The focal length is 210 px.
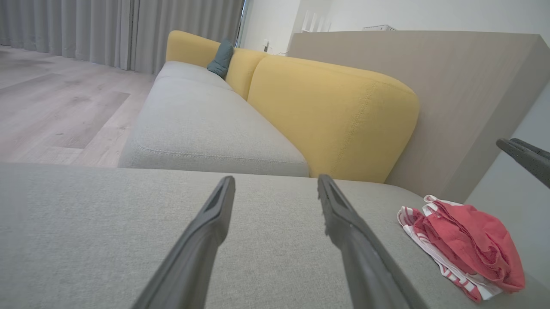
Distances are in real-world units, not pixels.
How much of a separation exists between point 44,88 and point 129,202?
2081 millimetres

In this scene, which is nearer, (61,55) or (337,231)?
(337,231)

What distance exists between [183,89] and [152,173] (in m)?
0.81

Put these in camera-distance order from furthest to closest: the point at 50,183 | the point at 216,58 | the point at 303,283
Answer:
the point at 216,58
the point at 50,183
the point at 303,283

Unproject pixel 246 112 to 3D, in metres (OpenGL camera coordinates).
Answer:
(-0.134, 0.246, -1.008)

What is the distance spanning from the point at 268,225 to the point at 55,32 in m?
3.95

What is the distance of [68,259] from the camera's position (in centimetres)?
19.1

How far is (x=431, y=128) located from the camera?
2.402ft

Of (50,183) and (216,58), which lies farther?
(216,58)

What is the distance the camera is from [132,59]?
2.94 m

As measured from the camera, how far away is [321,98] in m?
0.79

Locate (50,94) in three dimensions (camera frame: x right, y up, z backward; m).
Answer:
(-1.626, 0.502, -1.433)

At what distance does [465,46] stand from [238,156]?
0.81 meters

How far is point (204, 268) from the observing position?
0.07 m

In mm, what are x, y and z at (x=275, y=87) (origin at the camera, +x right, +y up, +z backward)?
(2, 422, -1163)

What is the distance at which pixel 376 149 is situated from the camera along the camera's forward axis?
719 mm

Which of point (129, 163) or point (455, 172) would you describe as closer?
point (129, 163)

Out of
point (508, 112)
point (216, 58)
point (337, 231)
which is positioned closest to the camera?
point (337, 231)

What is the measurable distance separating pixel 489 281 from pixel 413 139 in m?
0.58

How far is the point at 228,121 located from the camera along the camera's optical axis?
759 millimetres

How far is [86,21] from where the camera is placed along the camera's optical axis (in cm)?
255.4

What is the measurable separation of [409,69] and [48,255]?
1085mm

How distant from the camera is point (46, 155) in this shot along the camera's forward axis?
0.86 m
